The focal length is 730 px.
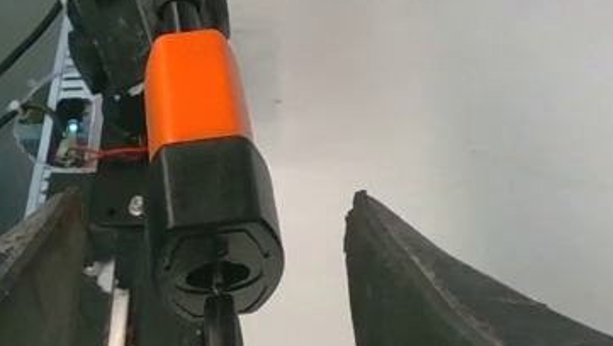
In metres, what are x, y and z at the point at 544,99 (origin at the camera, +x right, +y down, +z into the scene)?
(0.180, -0.058, 0.581)

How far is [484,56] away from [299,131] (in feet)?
0.546

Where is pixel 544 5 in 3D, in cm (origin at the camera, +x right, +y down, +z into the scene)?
(19.9, -14.2, 63.6)

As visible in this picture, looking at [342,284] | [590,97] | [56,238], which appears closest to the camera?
[56,238]

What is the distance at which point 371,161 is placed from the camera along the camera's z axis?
54.5cm

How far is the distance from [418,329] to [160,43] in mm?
71

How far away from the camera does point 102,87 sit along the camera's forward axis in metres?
0.456

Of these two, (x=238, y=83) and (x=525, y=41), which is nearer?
(x=238, y=83)

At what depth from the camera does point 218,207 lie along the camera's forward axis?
0.114 m

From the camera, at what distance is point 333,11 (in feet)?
2.055

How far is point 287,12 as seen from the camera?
626mm

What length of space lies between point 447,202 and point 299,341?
14.5 centimetres

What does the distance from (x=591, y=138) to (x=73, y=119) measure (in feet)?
1.276

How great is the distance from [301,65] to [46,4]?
0.774 ft

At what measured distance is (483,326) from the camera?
0.086 metres

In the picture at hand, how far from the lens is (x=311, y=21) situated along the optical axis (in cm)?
61.9

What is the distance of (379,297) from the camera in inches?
4.69

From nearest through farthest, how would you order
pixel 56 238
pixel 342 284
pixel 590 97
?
1. pixel 56 238
2. pixel 342 284
3. pixel 590 97

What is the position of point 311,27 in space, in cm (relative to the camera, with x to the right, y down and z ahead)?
(0.3, -12.3, 61.6)

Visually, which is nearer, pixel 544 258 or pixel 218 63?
pixel 218 63

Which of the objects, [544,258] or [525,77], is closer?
[544,258]

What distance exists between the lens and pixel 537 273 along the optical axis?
1.647ft

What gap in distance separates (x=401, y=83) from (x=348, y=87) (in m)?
0.042
